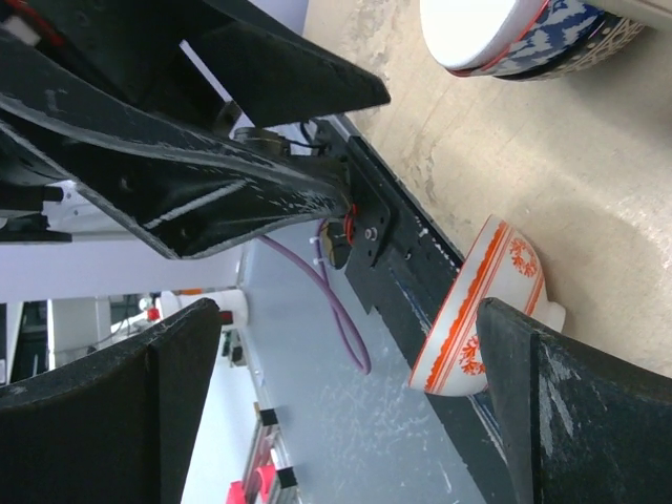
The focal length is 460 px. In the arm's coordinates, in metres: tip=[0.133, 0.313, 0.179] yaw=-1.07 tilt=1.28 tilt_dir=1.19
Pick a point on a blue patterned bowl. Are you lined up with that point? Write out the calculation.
Blue patterned bowl: at (562, 25)
Going straight down, the gripper lands at: (661, 281)
Offset right in the image ≈ 0.009 m (as if seen from straight overhead; perspective puts the point's pixel left of the landing spot)
Offset up in the image ≈ 0.102 m
Image right, in the arm's axes = (cos(yaw), sin(yaw)) = (cos(-1.07), sin(-1.07)) = (0.480, -0.877)
Image up, in the arm's axes = (-sin(yaw), cos(yaw)) = (0.877, 0.480)
Move = offset right × image right + offset up × image up = 0.009 × (0.480, -0.877) + 0.102 × (0.877, 0.480) = (0.094, 0.041) m
New position = tip + move = (0.133, 0.313) + (0.094, 0.041) = (0.227, 0.354) m
Distance to move = √(0.094² + 0.041²) = 0.103 m
Lined up (within 0.02 m)? 0.103 ≥ 0.02, so no
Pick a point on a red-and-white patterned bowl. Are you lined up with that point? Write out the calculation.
Red-and-white patterned bowl: at (500, 273)
Going straight down, the gripper lands at: (661, 281)
Offset right in the image ≈ -0.039 m
Offset up in the image ≈ 0.003 m
Image right, in the arm's axes = (cos(yaw), sin(yaw)) = (cos(-1.07), sin(-1.07)) = (0.480, -0.877)
Image up, in the arm's axes = (-sin(yaw), cos(yaw)) = (0.877, 0.480)
Move = offset right × image right + offset up × image up = -0.039 × (0.480, -0.877) + 0.003 × (0.877, 0.480) = (-0.016, 0.036) m
New position = tip + move = (0.133, 0.313) + (-0.016, 0.036) = (0.117, 0.349) m
Distance to move = √((-0.016)² + 0.036²) = 0.039 m
Lined up (within 0.02 m)? 0.039 ≥ 0.02, so no
